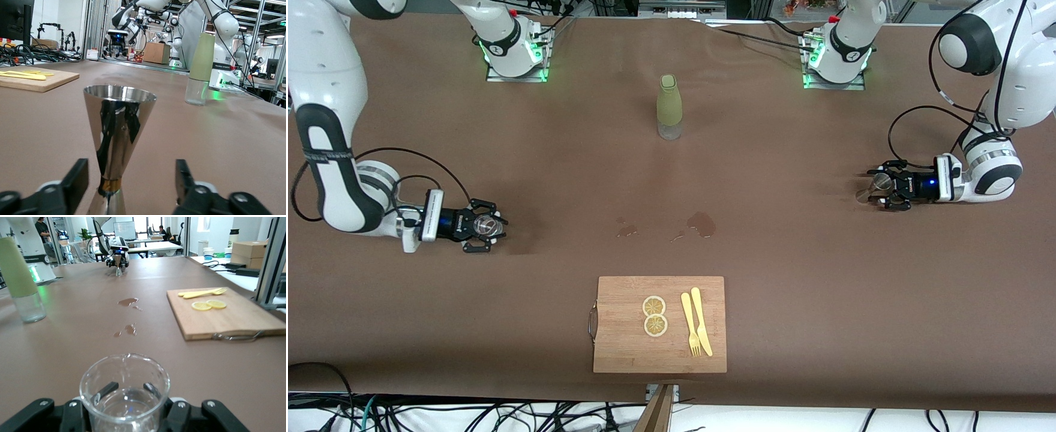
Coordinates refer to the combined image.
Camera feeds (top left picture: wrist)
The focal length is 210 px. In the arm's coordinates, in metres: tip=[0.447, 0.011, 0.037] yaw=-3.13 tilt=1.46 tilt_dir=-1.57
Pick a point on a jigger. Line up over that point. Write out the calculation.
Jigger: at (118, 134)
Spot straight below the gripper: (132, 167)
Offset right in the picture: about -0.011 m
Offset up in the picture: about -0.044 m (as if seen from straight overhead; perspective puts the point's pixel above the landing spot)
Picture right, in the arm's axes = (cos(yaw), sin(yaw)) = (cos(-3.13), sin(-3.13)) = (-1.000, -0.012)
Picture up, in the arm's axes = (-sin(yaw), cos(yaw)) = (0.012, -1.000)
Move = offset right * picture right + offset up * picture up = -0.011 * (-1.000, -0.012) + (-0.044) * (0.012, -1.000) = (0.010, 0.044) m
Target = tip + move = (0.447, 0.011) + (0.010, 0.044) = (0.457, 0.055) m
Distance to move = sqrt(0.010^2 + 0.044^2) = 0.045 m
Lined up to begin with (within 0.02 m)? 0.045 >= 0.02, so no
